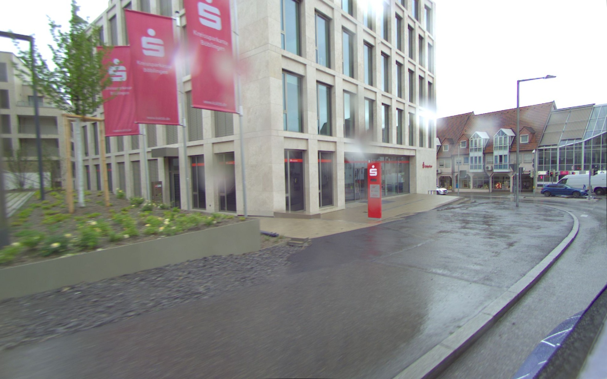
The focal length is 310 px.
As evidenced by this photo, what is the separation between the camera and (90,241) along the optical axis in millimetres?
4339

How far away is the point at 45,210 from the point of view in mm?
6770

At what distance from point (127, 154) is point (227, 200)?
1207cm

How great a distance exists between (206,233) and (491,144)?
57.5m

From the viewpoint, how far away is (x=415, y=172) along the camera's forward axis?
29523 millimetres

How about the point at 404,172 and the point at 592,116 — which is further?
the point at 592,116

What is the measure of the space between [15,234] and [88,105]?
3.73 metres

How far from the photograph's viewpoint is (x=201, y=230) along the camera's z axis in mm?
5550

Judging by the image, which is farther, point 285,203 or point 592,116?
point 592,116

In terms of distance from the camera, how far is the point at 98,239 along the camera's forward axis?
4.69 meters

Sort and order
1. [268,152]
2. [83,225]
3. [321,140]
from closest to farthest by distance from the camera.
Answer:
[83,225], [268,152], [321,140]

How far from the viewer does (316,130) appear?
17040 mm

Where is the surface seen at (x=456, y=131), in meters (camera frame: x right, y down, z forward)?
(30.00, -9.98, 59.80)

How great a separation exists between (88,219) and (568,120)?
58036 mm

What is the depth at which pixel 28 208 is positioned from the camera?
7319mm

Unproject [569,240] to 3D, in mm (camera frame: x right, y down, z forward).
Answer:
(6792, 1321, 7888)

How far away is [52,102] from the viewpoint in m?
7.24

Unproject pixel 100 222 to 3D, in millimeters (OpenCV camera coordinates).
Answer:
(-3633, 638, 5715)

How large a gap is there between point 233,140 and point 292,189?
12.9 feet

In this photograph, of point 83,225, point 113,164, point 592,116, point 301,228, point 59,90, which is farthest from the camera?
point 592,116

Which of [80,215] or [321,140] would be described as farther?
[321,140]

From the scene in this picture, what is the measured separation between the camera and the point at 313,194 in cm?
1695

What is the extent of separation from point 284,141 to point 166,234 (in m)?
10.5
